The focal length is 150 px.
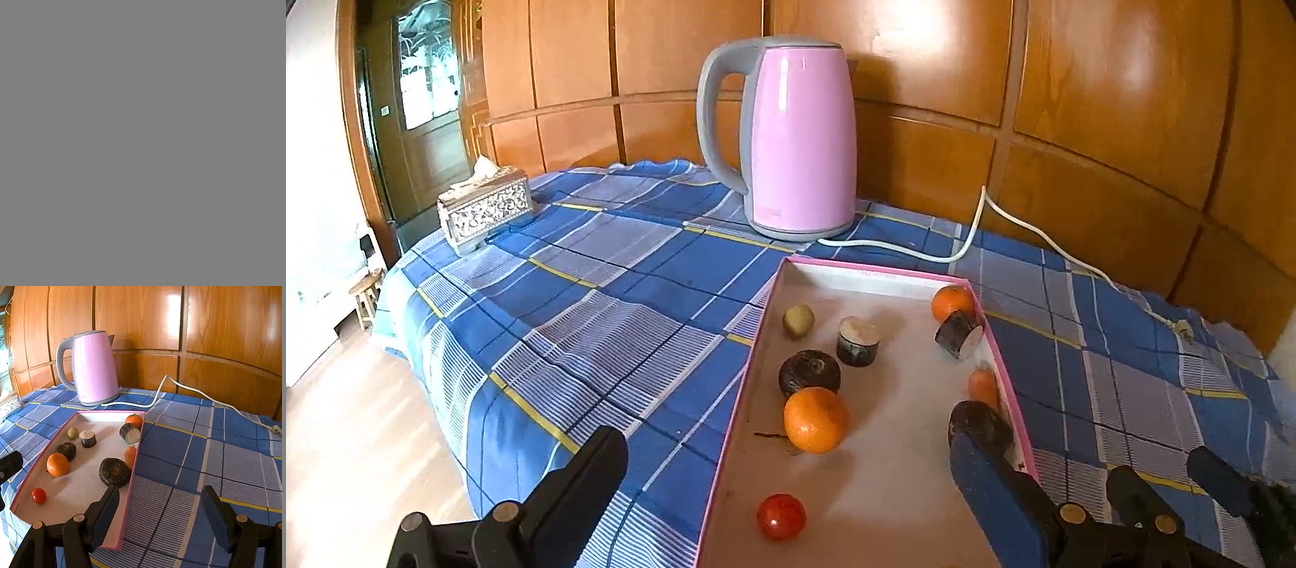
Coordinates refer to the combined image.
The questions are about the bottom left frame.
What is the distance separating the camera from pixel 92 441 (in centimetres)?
29.7

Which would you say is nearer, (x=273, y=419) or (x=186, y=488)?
(x=186, y=488)

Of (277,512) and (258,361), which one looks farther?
(258,361)

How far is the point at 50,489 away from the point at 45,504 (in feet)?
0.100

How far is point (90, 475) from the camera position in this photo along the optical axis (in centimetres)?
23.7

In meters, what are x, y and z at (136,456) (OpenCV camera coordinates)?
(-0.008, 0.046, 0.233)

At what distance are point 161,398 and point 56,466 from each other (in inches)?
14.91

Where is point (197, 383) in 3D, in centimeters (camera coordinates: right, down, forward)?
(19.3, -15.8, 49.3)

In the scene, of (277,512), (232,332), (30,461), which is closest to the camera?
(277,512)

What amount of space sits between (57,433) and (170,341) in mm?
442

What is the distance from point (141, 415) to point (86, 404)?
0.226m

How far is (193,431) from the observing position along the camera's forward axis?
1.133ft

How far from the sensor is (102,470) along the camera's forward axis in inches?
8.35

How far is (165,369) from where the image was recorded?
522 millimetres

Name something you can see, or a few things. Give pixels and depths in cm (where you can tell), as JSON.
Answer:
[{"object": "white cord", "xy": [199, 391]}, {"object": "plug", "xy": [276, 430], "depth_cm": 31.0}]

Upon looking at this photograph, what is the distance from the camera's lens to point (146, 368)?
0.551 metres

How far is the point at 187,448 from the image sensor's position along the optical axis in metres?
0.294

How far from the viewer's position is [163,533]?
15.4 cm
